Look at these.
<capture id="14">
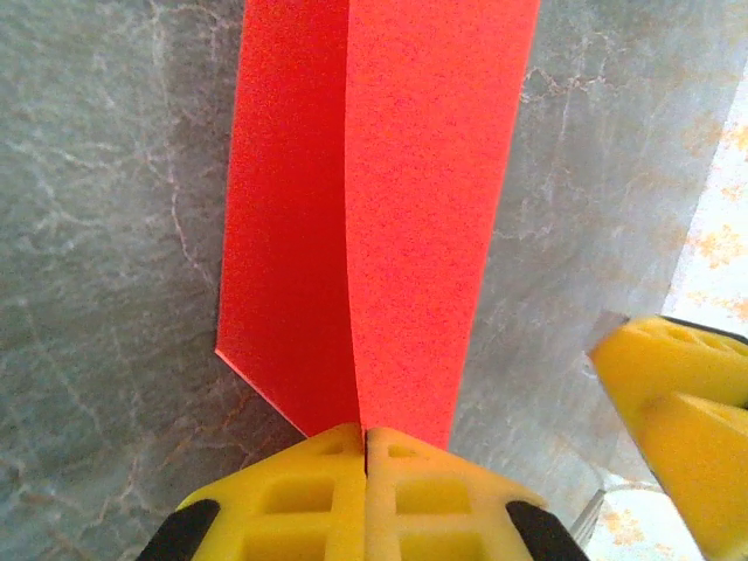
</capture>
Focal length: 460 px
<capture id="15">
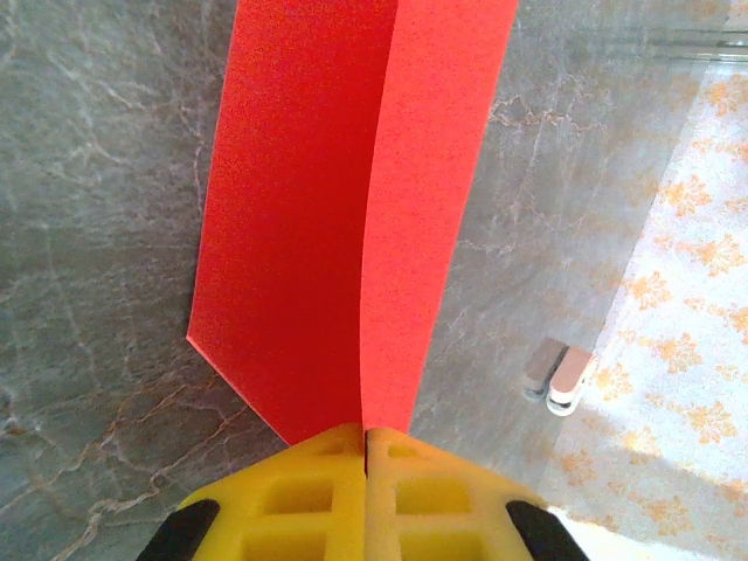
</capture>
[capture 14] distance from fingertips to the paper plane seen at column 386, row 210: 2 in
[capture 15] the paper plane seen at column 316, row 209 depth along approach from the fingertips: 1 in
